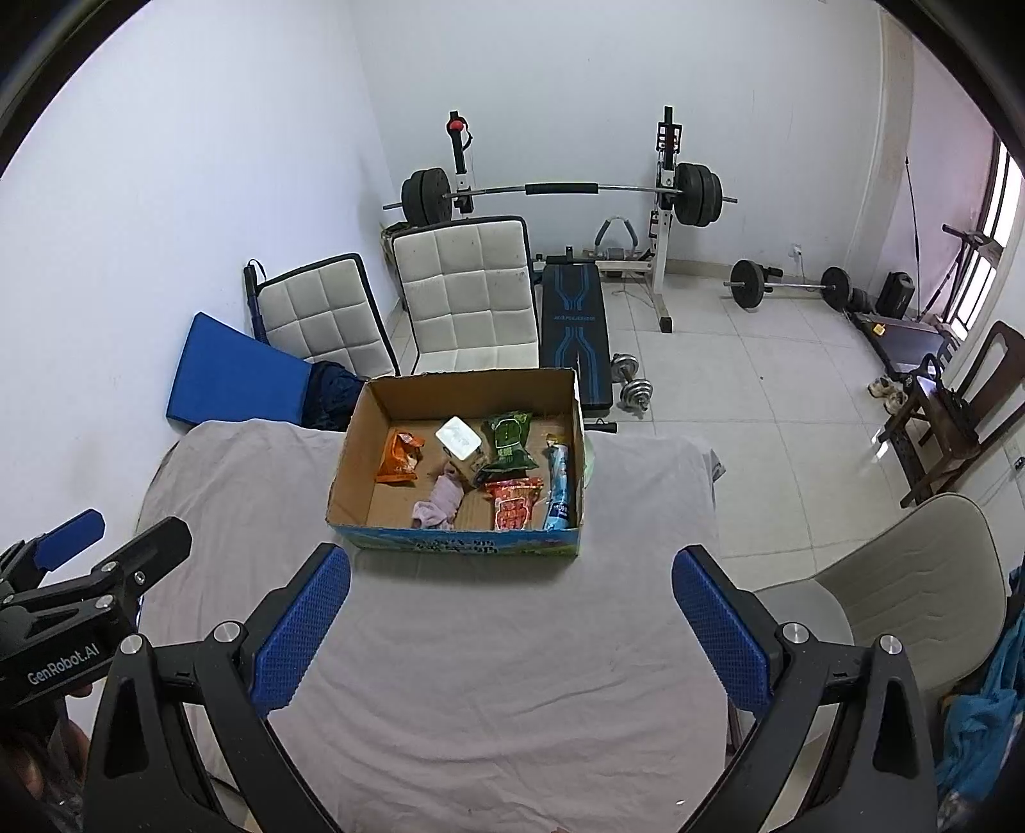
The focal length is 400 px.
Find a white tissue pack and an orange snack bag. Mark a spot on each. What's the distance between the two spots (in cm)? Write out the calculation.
White tissue pack: at (459, 439), depth: about 52.2 cm
Orange snack bag: at (399, 457), depth: about 57.6 cm
Gap in the image plane: about 10.2 cm
Depth gap = 57.6 - 52.2 = 5.4 cm
Distance = sqrt(gap in the image plane^2 + depth gap^2) = sqrt(10.2^2 + 5.4^2) = 11.5 cm
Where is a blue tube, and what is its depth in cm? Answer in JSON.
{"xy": [559, 487], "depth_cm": 52.8}
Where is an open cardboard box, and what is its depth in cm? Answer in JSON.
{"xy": [353, 443], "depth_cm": 54.2}
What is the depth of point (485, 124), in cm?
150.5
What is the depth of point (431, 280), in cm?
106.0
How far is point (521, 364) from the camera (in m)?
1.159
